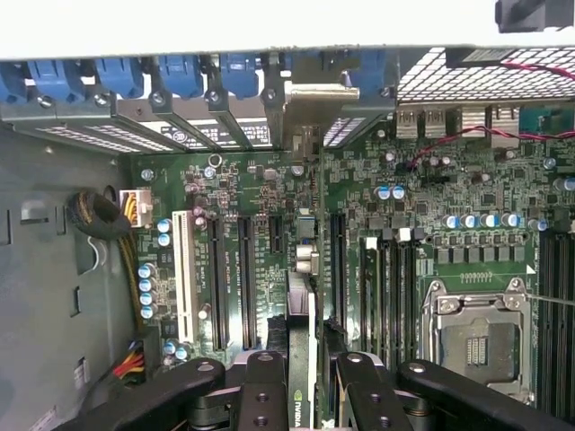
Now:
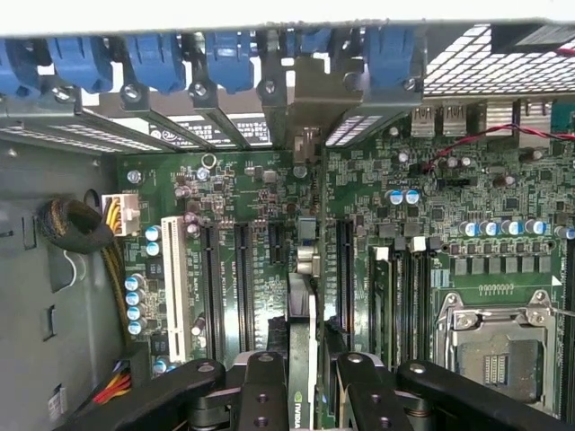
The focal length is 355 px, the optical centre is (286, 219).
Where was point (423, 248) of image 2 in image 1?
[408, 238]
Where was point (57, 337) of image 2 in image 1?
[81, 314]
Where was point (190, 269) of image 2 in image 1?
[198, 259]
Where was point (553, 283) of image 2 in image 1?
[528, 271]
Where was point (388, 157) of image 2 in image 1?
[377, 157]
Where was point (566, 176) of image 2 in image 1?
[537, 174]
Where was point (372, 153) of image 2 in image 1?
[362, 154]
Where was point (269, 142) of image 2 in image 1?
[270, 143]
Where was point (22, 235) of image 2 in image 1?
[54, 222]
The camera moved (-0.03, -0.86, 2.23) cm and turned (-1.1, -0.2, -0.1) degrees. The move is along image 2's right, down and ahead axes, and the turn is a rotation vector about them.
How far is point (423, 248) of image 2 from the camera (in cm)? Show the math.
Same point in image 1: (408, 238)
Lens distortion: small
Without the rotation = (408, 238) rotated by (1.1, 0.2, 0.1) degrees = (409, 231)
Parallax in y = 231 - 248 = -17 px
Pixels from centre = 231 - 219 = 12 px
Depth = (focal length × move down - pixels from centre × move ahead) / parallax = (355 × (-0.86) - 12 × 2.23) / (-17) = (-305.3 - 26.76) / (-17) = -332.06 / (-17) = 19.5 cm
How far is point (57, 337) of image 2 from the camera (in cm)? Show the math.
Same point in image 1: (81, 314)
Lens distortion: small
Without the rotation = (81, 314) rotated by (1.1, 0.2, 0.1) degrees = (83, 306)
Parallax in y = 306 - 337 = -31 px
Pixels from centre = 306 - 219 = 87 px
Depth = (focal length × move down - pixels from centre × move ahead) / parallax = (355 × (-0.86) - 87 × 2.23) / (-31) = (-305.3 - 194.01) / (-31) = -499.31 / (-31) = 16.1 cm
